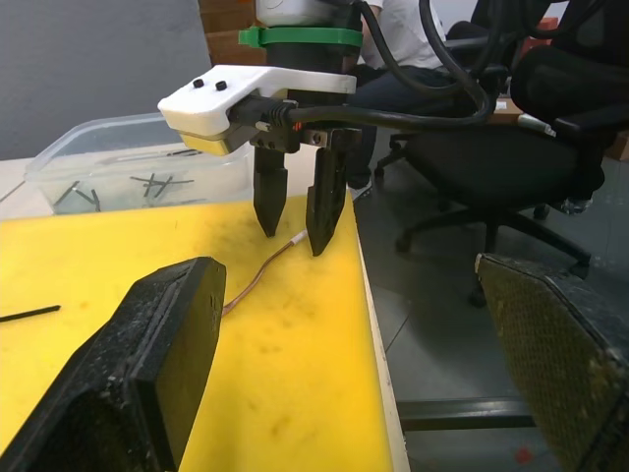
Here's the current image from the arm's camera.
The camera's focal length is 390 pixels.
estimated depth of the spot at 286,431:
17.8 centimeters
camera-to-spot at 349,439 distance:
17.3 centimeters
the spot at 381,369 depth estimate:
20.2 centimeters
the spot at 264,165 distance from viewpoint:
26.8 centimeters
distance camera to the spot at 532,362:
7.5 centimeters
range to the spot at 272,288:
25.5 centimeters
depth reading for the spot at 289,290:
25.2 centimeters
